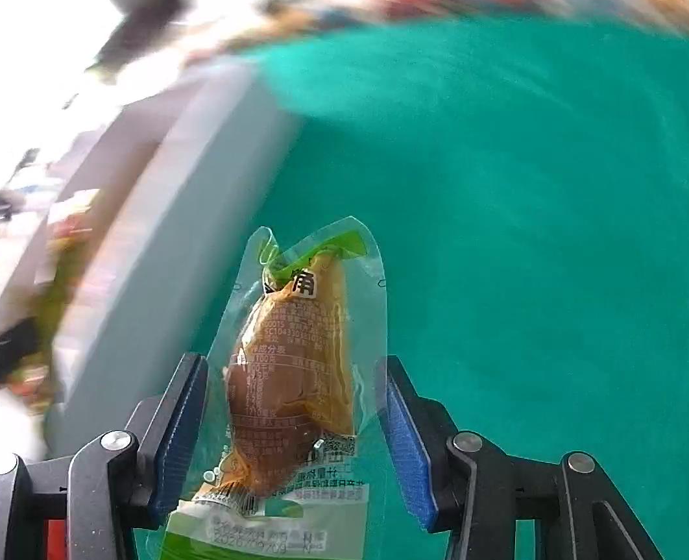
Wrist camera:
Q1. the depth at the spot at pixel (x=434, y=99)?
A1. 36.9 centimetres

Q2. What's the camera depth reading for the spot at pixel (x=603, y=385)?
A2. 20.1 centimetres

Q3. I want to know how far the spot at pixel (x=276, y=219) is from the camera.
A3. 36.9 centimetres

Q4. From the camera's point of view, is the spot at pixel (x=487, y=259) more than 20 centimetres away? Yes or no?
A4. yes

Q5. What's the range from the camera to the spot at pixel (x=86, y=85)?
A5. 128.9 centimetres

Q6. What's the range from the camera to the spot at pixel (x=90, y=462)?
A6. 6.2 centimetres

